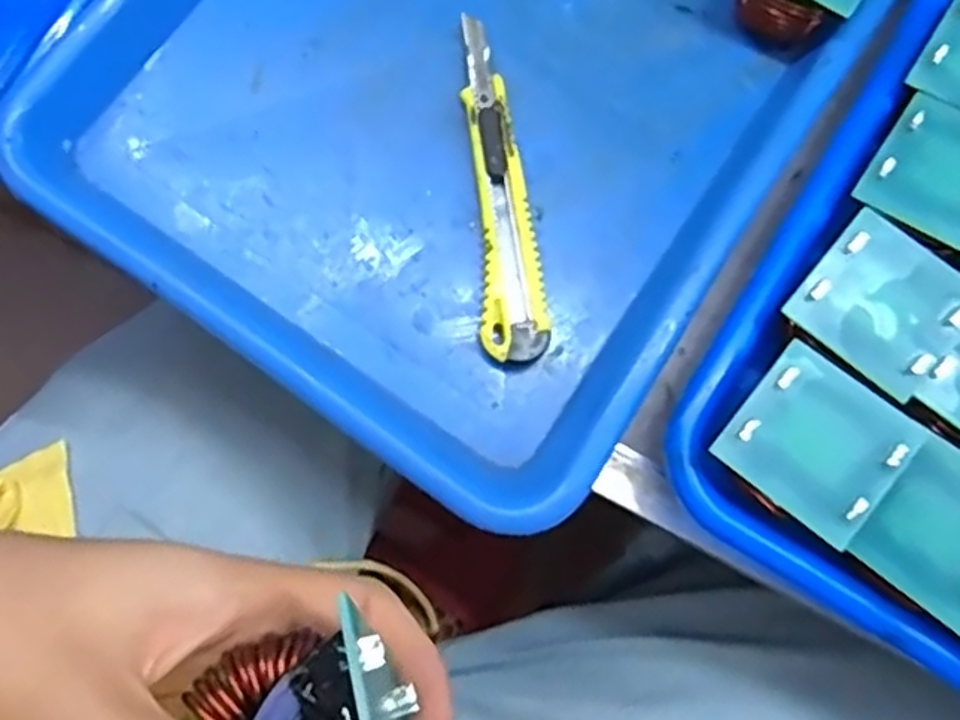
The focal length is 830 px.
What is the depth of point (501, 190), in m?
0.314
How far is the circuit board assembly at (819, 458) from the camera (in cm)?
25.2
